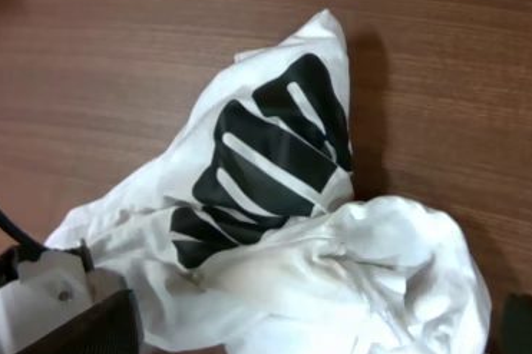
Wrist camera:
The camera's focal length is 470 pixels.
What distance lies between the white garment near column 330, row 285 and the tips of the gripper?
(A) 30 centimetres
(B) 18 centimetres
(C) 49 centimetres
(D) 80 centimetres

B

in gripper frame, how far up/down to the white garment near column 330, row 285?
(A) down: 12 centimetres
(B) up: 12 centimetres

A

